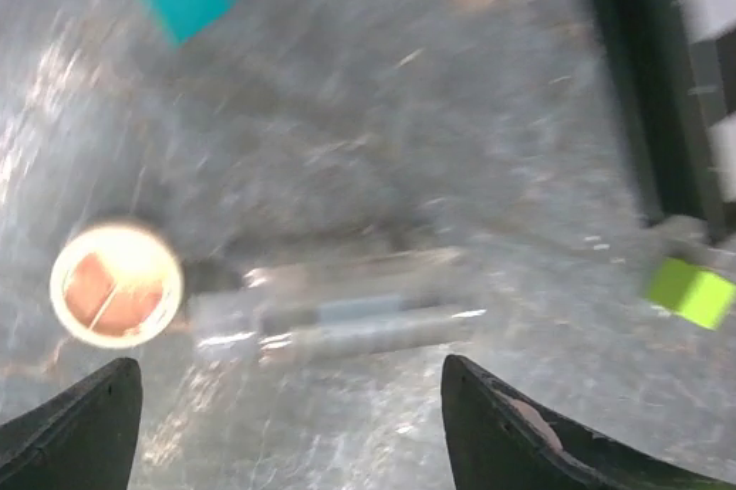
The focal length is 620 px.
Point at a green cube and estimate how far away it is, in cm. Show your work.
Location: (691, 291)
Edge pixels: (681, 314), (704, 269)
Size in pixels = √((704 - 681)² + (314 - 269)²) = 51 px
Physical size ≈ 2.4 cm
Distance = focal length × physical size / size in pixels = 620 × 2.4 / 51 = 29.2 cm
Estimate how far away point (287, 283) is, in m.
0.268
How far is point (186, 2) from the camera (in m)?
0.204
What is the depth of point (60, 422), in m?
0.101
